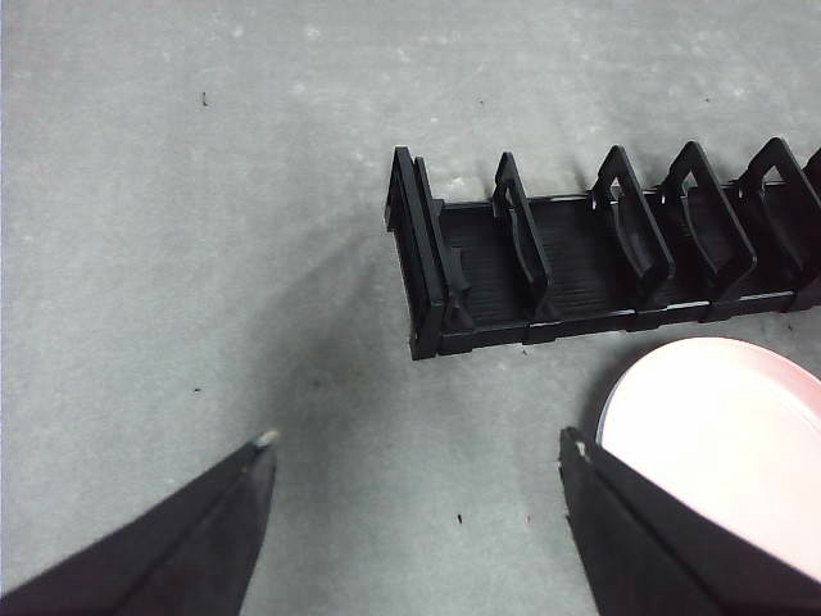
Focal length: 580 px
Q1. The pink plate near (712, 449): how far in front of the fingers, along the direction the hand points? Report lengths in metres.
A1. Roughly 0.230 metres.

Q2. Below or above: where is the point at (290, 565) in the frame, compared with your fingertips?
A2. In the frame, the point at (290, 565) is below the fingertips.

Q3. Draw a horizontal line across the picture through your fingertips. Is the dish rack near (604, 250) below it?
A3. No.

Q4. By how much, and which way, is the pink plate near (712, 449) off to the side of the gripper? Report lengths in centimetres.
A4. Probably 19.5 centimetres to the right.

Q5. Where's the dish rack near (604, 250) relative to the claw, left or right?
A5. I'm going with right.

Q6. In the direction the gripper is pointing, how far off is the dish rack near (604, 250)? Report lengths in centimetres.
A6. Approx. 33.0 centimetres.

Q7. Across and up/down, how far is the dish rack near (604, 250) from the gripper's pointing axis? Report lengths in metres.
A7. It's 0.141 metres to the right and 0.044 metres down in the gripper's frame.

